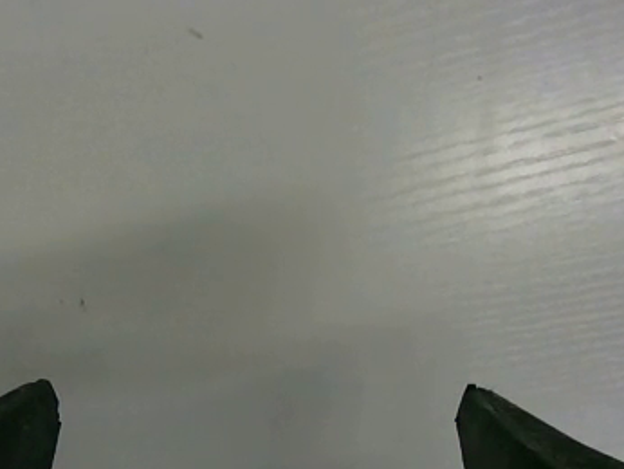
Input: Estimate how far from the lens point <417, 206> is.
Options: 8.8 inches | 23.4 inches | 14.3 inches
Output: 8.8 inches
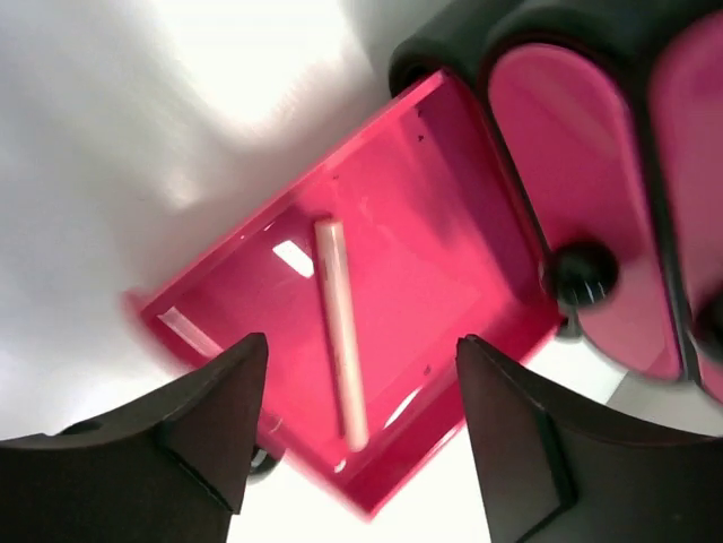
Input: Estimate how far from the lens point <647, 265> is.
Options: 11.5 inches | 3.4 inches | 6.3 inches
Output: 6.3 inches
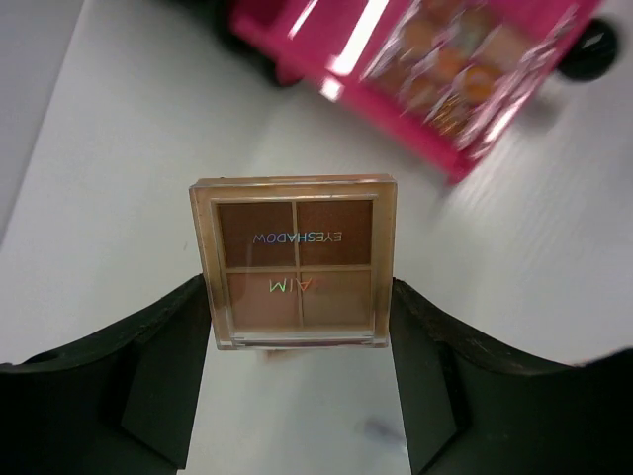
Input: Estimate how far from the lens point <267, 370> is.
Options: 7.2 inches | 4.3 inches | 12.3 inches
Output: 12.3 inches
